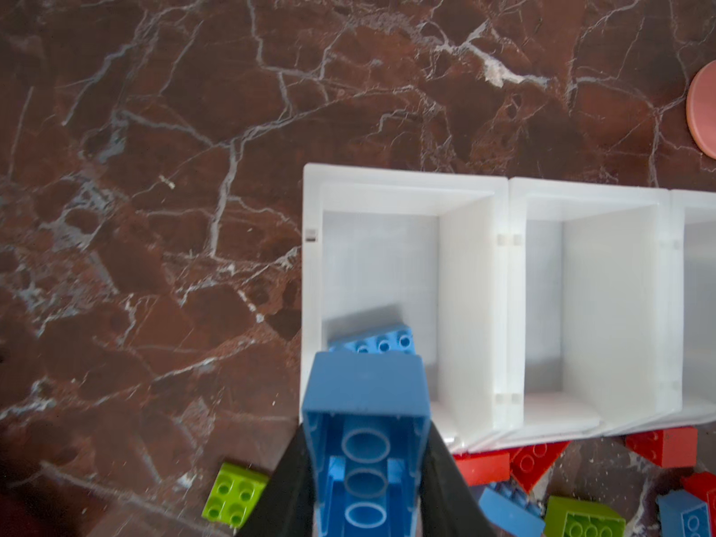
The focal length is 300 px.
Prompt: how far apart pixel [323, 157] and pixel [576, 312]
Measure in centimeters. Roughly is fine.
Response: 25cm

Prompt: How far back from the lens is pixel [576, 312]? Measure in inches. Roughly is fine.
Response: 10in

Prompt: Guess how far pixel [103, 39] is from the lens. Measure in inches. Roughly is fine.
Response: 8in

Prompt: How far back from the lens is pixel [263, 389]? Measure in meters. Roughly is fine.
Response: 0.23m

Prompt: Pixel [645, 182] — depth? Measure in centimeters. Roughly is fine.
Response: 29cm

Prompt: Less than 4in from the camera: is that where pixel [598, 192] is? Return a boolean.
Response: false

